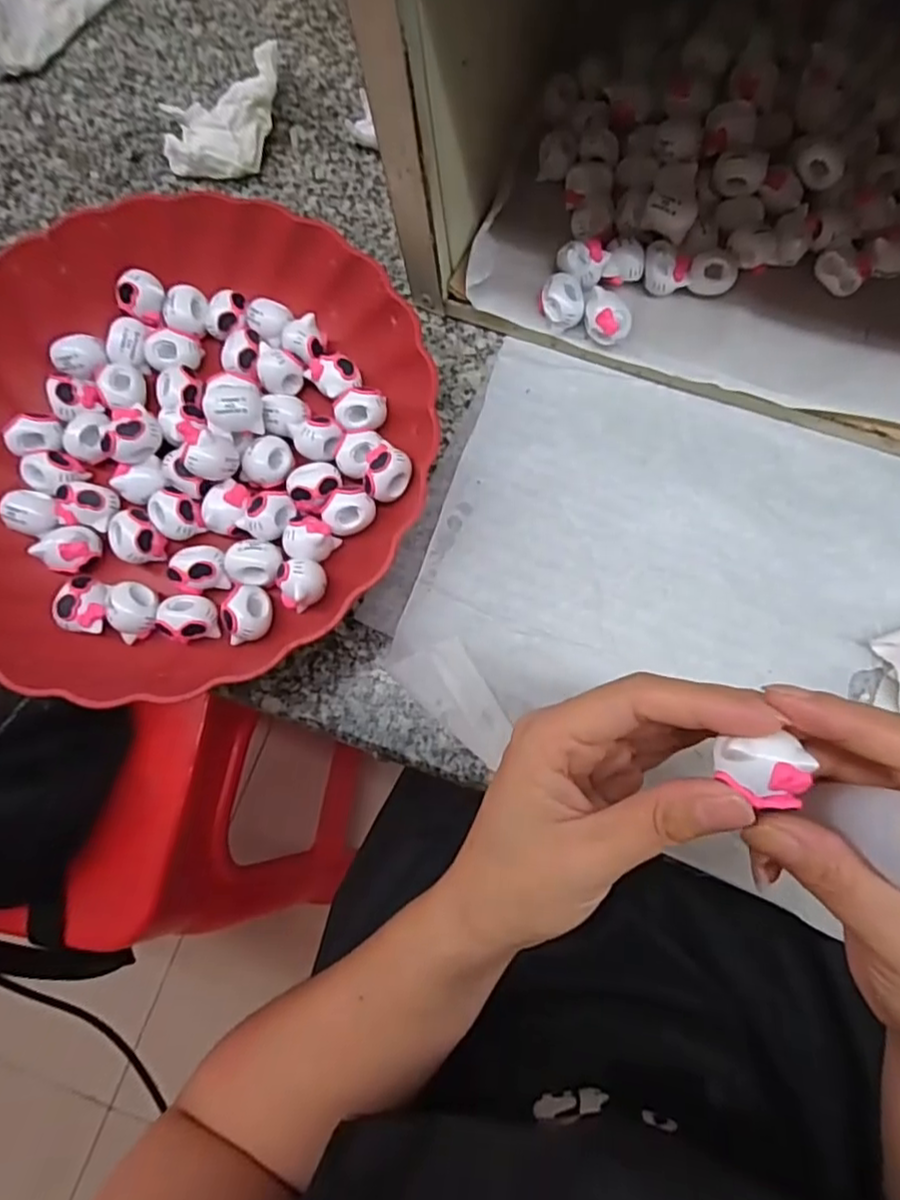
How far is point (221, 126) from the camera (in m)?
0.342
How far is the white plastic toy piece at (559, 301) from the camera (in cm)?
31.9
